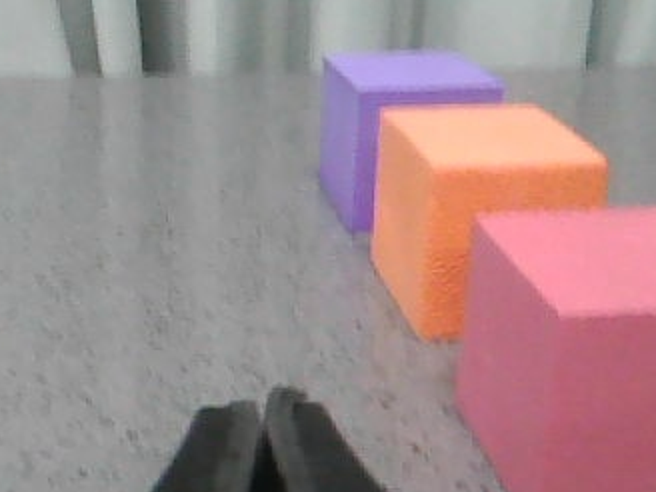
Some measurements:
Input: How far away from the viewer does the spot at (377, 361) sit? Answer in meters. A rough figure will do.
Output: 0.32
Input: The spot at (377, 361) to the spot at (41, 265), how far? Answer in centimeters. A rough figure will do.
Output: 14
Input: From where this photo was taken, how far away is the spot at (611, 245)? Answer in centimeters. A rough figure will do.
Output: 26
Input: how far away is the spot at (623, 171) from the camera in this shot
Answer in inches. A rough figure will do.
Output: 20
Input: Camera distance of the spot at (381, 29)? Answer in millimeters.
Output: 675
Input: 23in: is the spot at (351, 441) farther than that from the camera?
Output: No.
